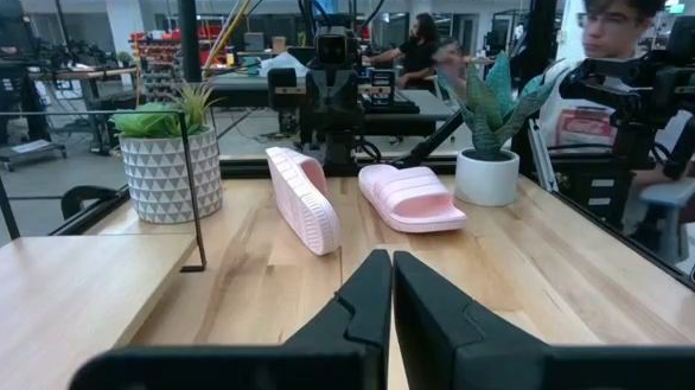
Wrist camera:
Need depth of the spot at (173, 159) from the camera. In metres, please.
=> 0.50 m
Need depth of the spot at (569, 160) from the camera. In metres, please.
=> 0.74 m
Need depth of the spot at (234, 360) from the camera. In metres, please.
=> 0.04 m
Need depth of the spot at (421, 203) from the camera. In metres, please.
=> 0.49 m
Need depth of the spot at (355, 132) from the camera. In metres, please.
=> 0.71 m
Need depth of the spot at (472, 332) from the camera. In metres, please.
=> 0.06 m
